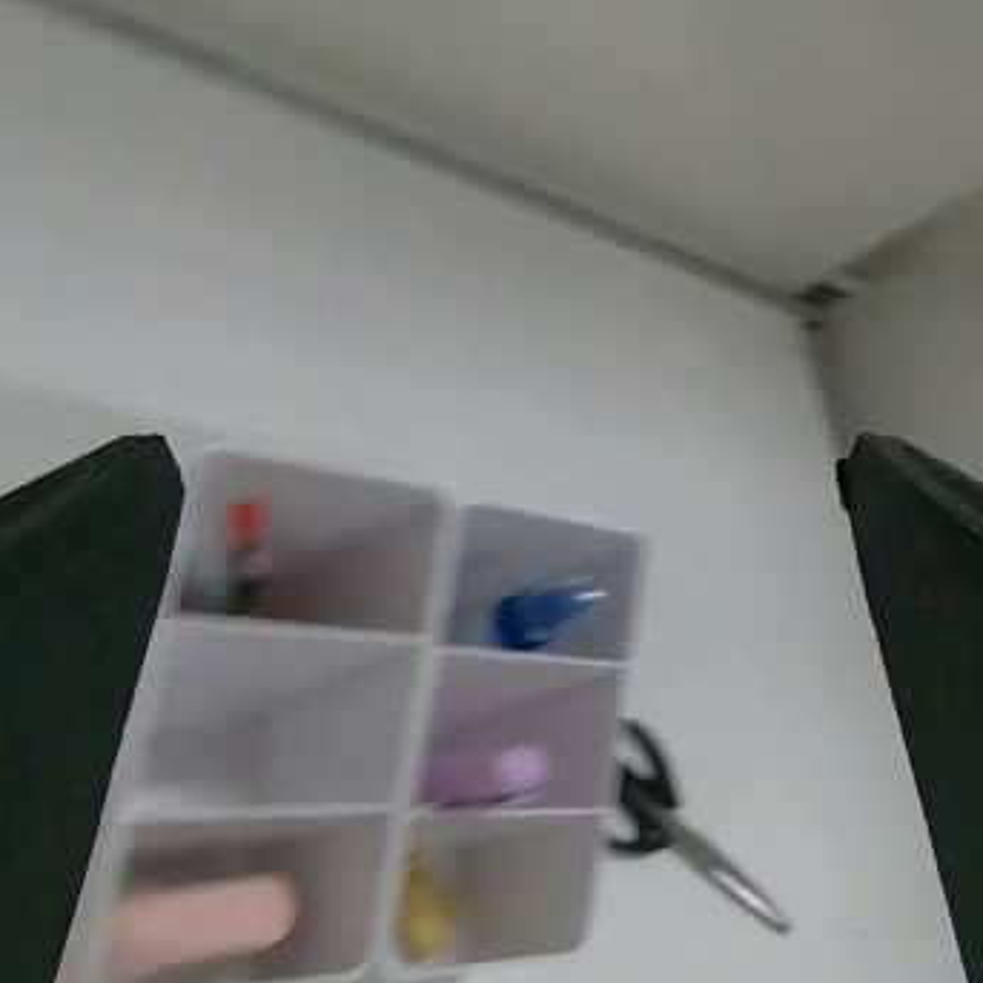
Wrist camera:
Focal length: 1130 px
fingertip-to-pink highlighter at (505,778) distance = 28.1 cm
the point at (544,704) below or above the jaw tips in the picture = below
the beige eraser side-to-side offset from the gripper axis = 10.3 cm to the left
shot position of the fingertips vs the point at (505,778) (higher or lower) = higher
